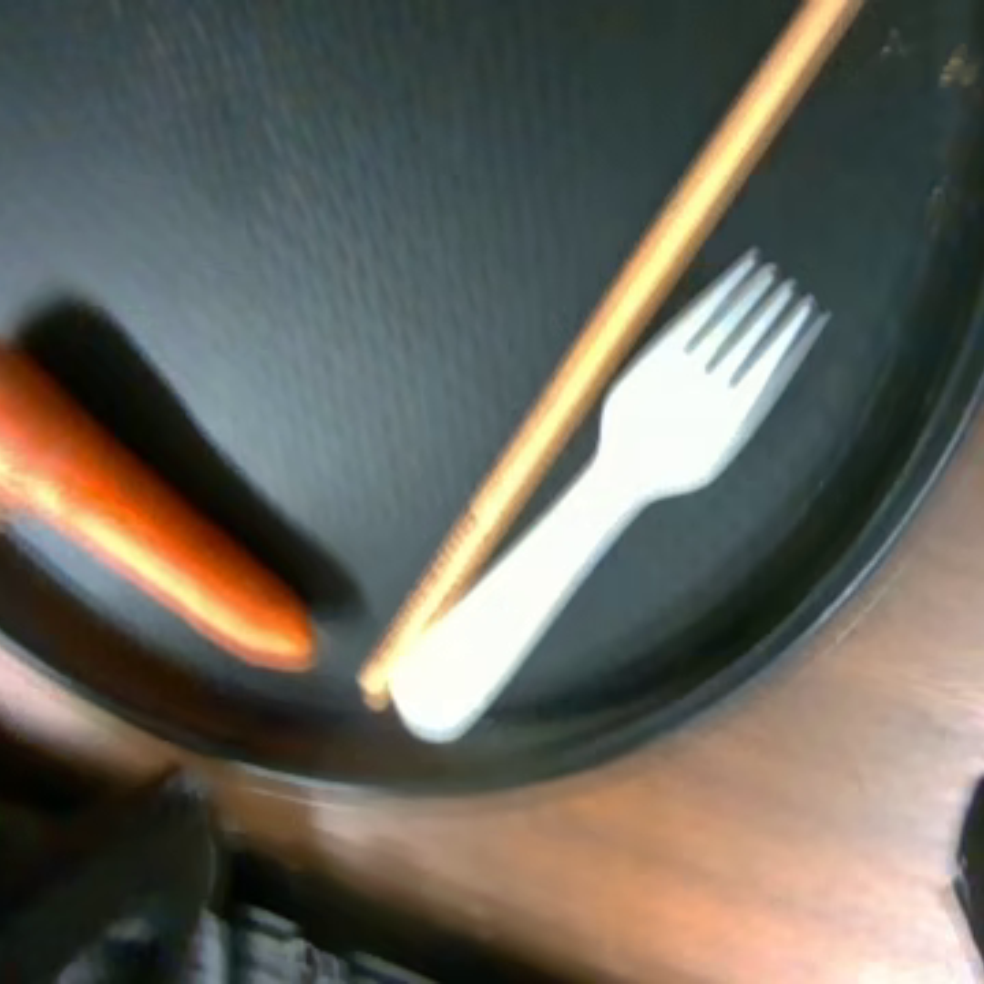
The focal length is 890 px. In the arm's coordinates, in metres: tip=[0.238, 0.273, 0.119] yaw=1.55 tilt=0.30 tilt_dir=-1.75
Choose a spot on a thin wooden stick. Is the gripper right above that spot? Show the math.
Thin wooden stick: at (780, 80)
Going straight down, the gripper lands at: (745, 450)
Offset right in the picture ≈ 0.002 m
Offset up in the picture ≈ 0.078 m
Picture right, in the arm's axes = (cos(yaw), sin(yaw)) = (cos(1.55), sin(1.55)) = (0.021, 1.000)
Picture up, in the arm's axes = (-sin(yaw), cos(yaw)) = (-1.000, 0.021)
Move = offset right × picture right + offset up × picture up = 0.002 × (0.021, 1.000) + 0.078 × (-1.000, 0.021) = (-0.078, 0.004) m
Goal = tip + move = (0.238, 0.273) + (-0.078, 0.004) = (0.160, 0.277) m
Distance to move = √((-0.078)² + 0.004²) = 0.078 m
Lined up (within 0.02 m)? 0.078 ≥ 0.02, so no
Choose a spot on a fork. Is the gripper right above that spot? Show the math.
Fork: at (695, 392)
Going straight down, the gripper lands at: (745, 450)
Offset right in the picture ≈ -0.011 m
Offset up in the picture ≈ 0.014 m
Picture right, in the arm's axes = (cos(yaw), sin(yaw)) = (cos(1.55), sin(1.55)) = (0.021, 1.000)
Picture up, in the arm's axes = (-sin(yaw), cos(yaw)) = (-1.000, 0.021)
Move = offset right × picture right + offset up × picture up = -0.011 × (0.021, 1.000) + 0.014 × (-1.000, 0.021) = (-0.014, -0.011) m
Goal = tip + move = (0.238, 0.273) + (-0.014, -0.011) = (0.224, 0.262) m
Distance to move = √((-0.014)² + (-0.011)²) = 0.018 m
Lined up (within 0.02 m)? 0.018 < 0.02, so yes
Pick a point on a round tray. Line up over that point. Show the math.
Round tray: at (288, 209)
Going straight down, the gripper lands at: (745, 450)
Offset right in the picture ≈ -0.114 m
Offset up in the picture ≈ 0.051 m
Picture right, in the arm's axes = (cos(yaw), sin(yaw)) = (cos(1.55), sin(1.55)) = (0.021, 1.000)
Picture up, in the arm's axes = (-sin(yaw), cos(yaw)) = (-1.000, 0.021)
Move = offset right × picture right + offset up × picture up = -0.114 × (0.021, 1.000) + 0.051 × (-1.000, 0.021) = (-0.053, -0.113) m
Goal = tip + move = (0.238, 0.273) + (-0.053, -0.113) = (0.185, 0.160) m
Distance to move = √((-0.053)² + (-0.113)²) = 0.125 m
Lined up before the move (within 0.02 m)? 0.125 ≥ 0.02, so no
